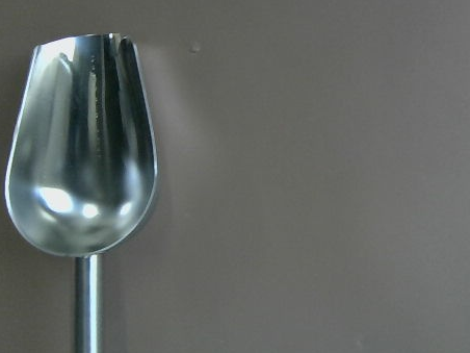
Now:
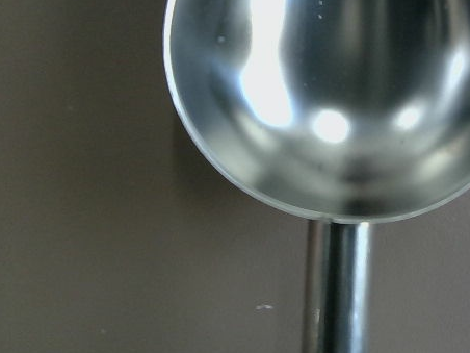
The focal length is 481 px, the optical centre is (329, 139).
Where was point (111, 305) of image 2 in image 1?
[10, 308]
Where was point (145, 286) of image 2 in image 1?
[25, 298]
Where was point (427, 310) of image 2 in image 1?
[166, 301]
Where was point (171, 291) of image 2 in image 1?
[38, 299]
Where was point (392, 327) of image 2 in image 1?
[149, 311]
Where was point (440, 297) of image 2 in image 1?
[172, 293]
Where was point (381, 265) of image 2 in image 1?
[139, 278]
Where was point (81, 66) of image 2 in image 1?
out of view
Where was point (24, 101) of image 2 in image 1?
out of view
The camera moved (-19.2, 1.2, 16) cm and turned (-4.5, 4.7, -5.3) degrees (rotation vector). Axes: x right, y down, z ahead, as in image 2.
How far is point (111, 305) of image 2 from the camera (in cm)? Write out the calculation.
Match in image 1: (10, 308)
Lens distortion: small
With the camera's turn undone = (10, 308) rotated by (4.5, -4.7, 5.3) degrees = (-55, 243)
Parallax in x = -55 − 111 = -166 px
Pixels from centre = -55 − 329 = -384 px
Depth = (focal length × move right − pixels from centre × move ahead) / parallax = (481 × (-19.2) − (-384) × 16) / (-166) = (-9235.2 − (-6144)) / (-166) = -3091.2 / (-166) = 18.6 cm
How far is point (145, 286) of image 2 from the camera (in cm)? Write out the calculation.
Match in image 1: (25, 298)
Lens distortion: small
With the camera's turn undone = (25, 298) rotated by (4.5, -4.7, 5.3) degrees = (-39, 234)
Parallax in x = -39 − 145 = -184 px
Pixels from centre = -39 − 329 = -368 px
Depth = (focal length × move right − pixels from centre × move ahead) / parallax = (481 × (-19.2) − (-368) × 16) / (-184) = (-9235.2 − (-5888)) / (-184) = -3347.2 / (-184) = 18.2 cm
